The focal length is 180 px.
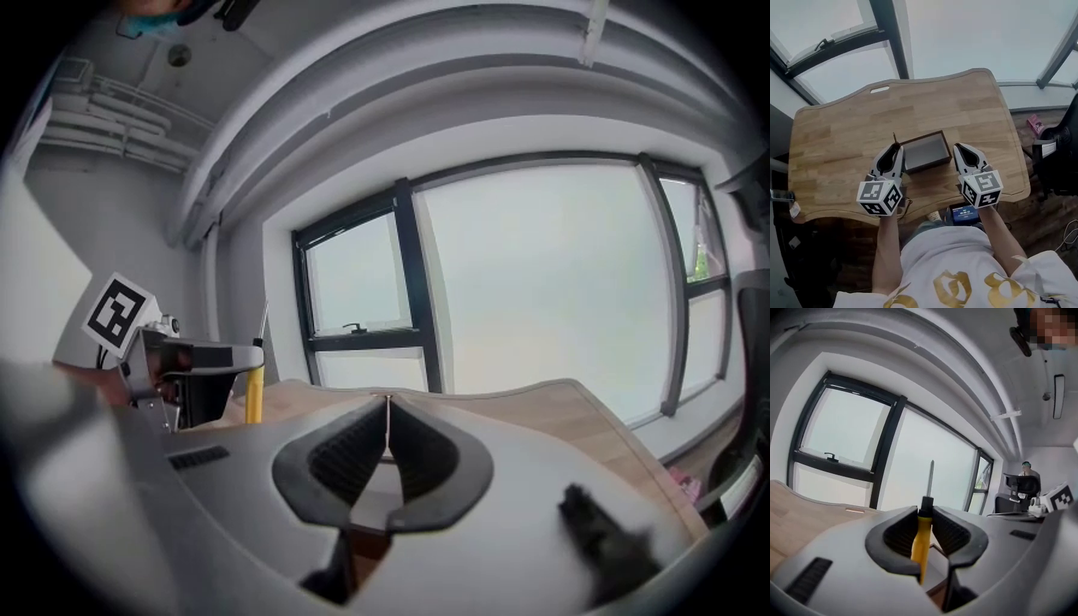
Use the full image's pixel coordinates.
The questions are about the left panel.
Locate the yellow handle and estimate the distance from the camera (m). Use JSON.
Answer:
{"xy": [253, 398], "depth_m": 0.162}

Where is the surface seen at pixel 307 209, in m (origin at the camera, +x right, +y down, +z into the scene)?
(-0.531, -0.646, 1.053)

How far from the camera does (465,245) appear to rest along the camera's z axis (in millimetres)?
902

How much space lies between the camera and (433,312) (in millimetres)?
915

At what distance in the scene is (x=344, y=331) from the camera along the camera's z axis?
123.5 centimetres

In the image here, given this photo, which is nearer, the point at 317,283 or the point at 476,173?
the point at 476,173

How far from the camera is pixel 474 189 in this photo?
856 mm

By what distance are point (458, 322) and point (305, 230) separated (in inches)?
50.72

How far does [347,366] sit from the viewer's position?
123.4cm

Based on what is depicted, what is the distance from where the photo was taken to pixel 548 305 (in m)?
0.743

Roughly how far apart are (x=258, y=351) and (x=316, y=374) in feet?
4.209

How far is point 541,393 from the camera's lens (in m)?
0.415

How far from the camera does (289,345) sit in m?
1.155

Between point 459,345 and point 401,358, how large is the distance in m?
0.350

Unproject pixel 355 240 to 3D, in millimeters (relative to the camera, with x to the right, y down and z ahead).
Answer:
(-218, -446, 1159)

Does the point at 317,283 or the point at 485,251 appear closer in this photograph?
the point at 485,251

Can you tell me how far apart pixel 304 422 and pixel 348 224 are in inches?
48.58

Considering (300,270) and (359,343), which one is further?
(300,270)
